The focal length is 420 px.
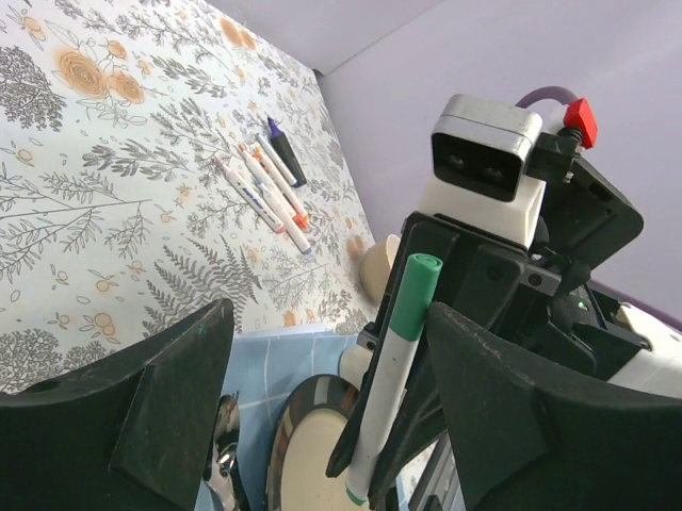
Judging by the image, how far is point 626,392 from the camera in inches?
2.85

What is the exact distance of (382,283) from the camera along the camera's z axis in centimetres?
62.1

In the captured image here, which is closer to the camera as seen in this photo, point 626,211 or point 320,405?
point 626,211

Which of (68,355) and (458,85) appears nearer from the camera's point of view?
(68,355)

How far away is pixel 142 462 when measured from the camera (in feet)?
0.261

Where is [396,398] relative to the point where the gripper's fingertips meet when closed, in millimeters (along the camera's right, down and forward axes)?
(26, 36, 13)

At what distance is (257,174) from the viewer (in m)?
0.489

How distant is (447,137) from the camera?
0.179 meters

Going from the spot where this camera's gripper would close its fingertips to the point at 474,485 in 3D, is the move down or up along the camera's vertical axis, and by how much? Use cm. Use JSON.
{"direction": "down", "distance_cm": 3.6}

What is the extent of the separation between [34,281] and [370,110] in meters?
0.683

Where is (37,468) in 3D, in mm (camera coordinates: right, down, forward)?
(-40, 28, 56)

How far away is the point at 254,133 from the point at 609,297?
0.418 meters

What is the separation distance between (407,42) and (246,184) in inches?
19.91

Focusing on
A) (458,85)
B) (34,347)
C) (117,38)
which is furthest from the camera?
(458,85)

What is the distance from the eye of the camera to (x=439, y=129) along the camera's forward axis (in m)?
0.179

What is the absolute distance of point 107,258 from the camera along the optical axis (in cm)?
29.2

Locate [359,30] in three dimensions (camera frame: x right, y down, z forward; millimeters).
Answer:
(48, -406, 736)

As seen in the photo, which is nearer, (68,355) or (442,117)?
(442,117)

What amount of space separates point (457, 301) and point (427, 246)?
2.9cm

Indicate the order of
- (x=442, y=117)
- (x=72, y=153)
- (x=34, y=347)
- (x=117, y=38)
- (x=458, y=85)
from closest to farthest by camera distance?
(x=442, y=117) < (x=34, y=347) < (x=72, y=153) < (x=117, y=38) < (x=458, y=85)

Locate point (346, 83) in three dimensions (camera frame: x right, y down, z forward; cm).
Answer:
(2.8, -34.7, 82.2)

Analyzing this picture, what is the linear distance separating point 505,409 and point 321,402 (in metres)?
0.357

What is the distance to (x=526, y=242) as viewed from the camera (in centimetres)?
20.0

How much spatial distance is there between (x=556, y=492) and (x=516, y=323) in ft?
0.520

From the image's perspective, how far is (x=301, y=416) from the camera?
0.384 metres

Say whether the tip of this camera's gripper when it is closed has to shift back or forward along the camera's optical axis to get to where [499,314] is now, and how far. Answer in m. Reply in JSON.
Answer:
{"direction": "forward", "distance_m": 0.037}

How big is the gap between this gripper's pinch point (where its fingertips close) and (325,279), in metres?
0.408
